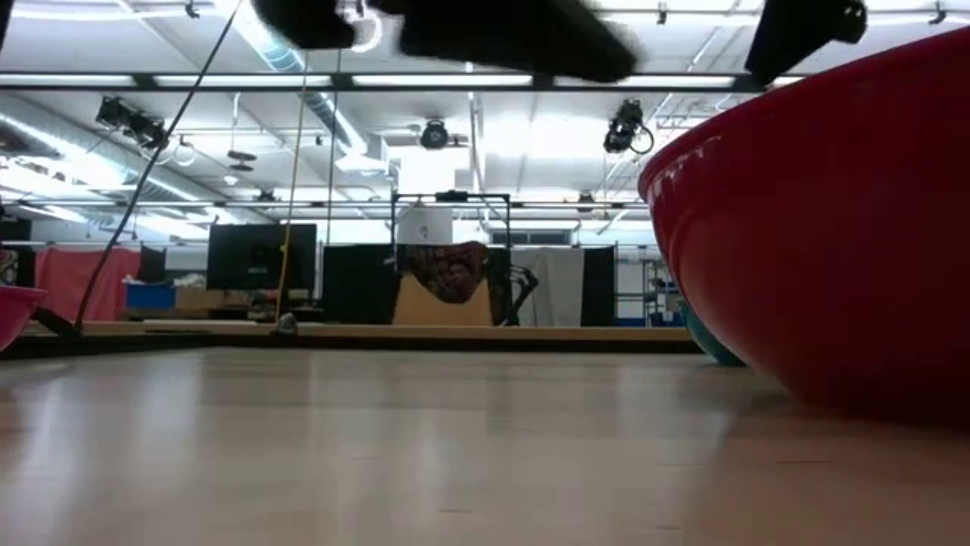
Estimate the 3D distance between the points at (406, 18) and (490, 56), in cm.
3.2
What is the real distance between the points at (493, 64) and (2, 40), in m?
0.425
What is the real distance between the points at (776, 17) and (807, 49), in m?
0.051
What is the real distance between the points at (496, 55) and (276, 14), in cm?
7.6
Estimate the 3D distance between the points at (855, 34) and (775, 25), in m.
0.108
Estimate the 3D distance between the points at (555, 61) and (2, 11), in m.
0.445
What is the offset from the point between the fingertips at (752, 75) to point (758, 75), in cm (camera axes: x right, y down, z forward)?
1.0, -0.4, 1.0
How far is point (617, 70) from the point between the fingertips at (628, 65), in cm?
1.9
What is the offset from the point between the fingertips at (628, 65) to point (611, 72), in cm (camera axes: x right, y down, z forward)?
-1.0, 0.8, -1.4
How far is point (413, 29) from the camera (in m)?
0.172
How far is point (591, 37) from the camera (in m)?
0.173
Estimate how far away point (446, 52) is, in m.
0.183
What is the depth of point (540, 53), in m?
0.179
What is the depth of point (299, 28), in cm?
14.1
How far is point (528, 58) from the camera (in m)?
0.181
